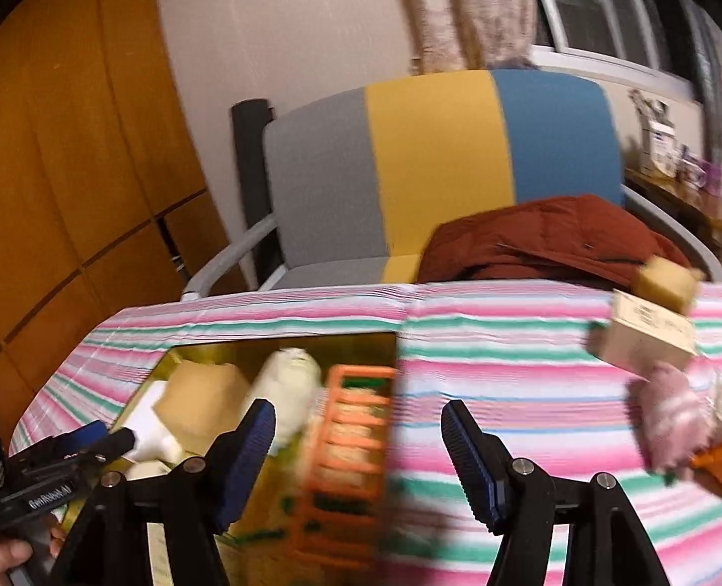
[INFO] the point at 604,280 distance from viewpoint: 29.5 cm
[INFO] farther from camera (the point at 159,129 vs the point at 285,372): the point at 159,129
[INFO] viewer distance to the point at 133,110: 80.5 cm
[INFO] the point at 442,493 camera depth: 16.1 cm
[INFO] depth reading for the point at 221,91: 101.9 cm
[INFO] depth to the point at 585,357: 22.4 cm
